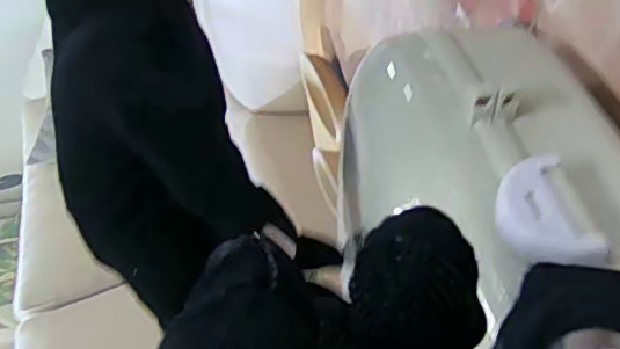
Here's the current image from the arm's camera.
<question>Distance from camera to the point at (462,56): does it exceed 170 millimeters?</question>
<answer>yes</answer>
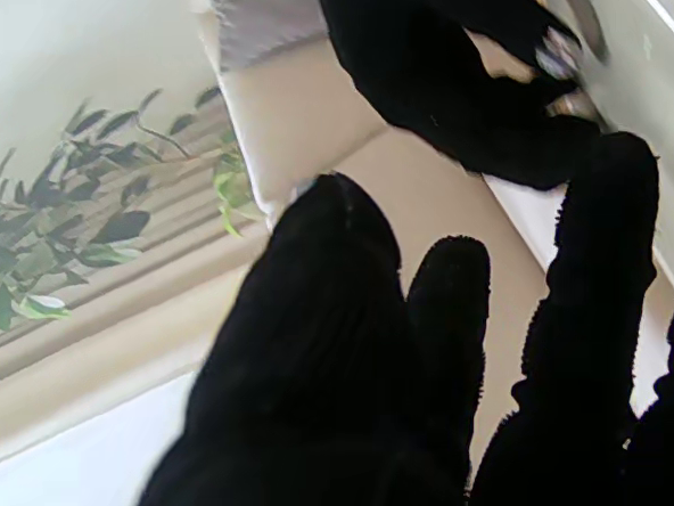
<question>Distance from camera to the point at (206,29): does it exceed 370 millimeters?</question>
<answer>yes</answer>
